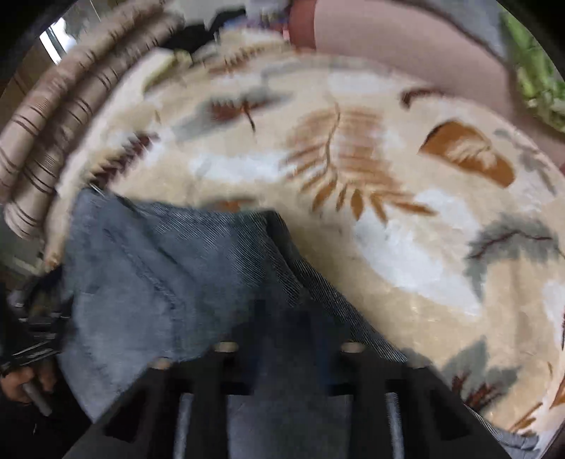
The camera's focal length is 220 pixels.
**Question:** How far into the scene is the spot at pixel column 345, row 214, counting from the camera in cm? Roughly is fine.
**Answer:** 15 cm.

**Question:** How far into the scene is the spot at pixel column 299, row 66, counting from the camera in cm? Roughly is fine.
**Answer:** 25 cm.

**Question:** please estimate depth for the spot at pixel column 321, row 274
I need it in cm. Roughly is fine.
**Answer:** 13 cm.

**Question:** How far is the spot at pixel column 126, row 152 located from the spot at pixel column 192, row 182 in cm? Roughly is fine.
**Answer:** 18 cm.

